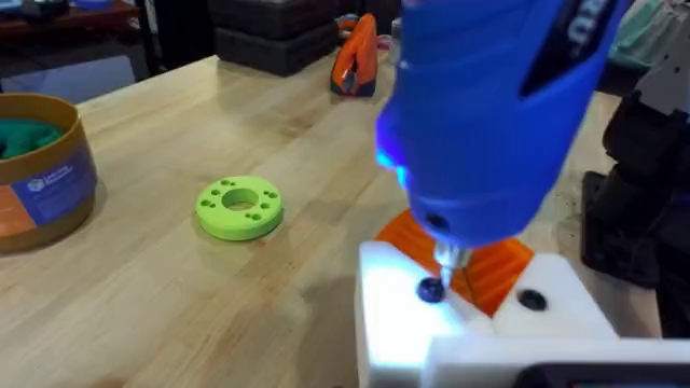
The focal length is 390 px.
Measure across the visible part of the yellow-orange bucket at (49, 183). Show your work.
Actual size: about 14.7 cm
Edge pixels: (49, 96), (49, 243)
Size in the image = 243 - 96 = 147 px
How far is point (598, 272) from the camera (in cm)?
40.6
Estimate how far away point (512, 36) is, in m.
0.07
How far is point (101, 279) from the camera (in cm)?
34.1
